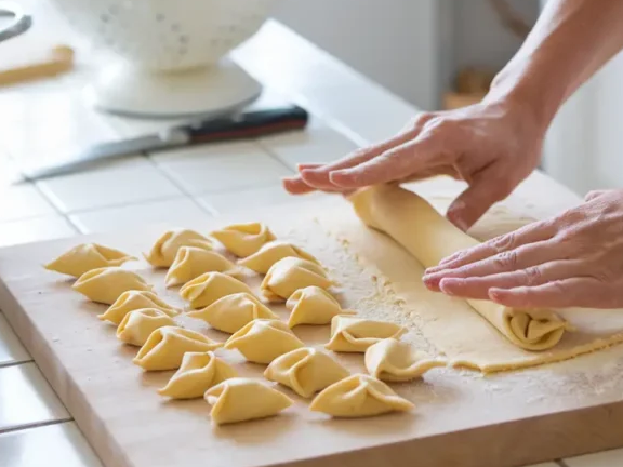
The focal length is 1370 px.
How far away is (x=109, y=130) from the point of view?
166 cm

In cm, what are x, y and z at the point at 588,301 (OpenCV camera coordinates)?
(21, 5, 101)

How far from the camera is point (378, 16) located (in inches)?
136

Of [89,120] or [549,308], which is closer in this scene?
[549,308]

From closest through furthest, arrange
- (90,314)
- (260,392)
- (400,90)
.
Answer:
(260,392) < (90,314) < (400,90)

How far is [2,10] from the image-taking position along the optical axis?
146 centimetres

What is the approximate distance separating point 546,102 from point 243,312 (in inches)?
17.2

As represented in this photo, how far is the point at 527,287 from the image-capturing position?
3.36 ft

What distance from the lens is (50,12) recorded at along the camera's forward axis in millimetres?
2143

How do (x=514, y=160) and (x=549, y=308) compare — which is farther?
(x=514, y=160)

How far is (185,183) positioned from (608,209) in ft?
1.88

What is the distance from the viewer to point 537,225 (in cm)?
109

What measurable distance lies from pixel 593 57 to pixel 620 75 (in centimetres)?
159

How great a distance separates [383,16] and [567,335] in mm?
2495

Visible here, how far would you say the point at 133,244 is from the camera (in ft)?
4.15

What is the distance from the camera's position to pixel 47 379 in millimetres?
1074

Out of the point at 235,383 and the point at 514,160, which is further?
the point at 514,160

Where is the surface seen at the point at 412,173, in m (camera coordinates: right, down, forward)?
(0.10, -0.06, 1.31)

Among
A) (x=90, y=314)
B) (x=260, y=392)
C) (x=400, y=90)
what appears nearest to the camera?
(x=260, y=392)

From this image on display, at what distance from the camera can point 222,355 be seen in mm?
1039

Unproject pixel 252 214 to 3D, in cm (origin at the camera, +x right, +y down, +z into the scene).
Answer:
(-6, -2, 133)

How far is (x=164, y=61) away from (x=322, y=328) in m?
0.67

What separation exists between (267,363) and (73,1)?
2.43 ft
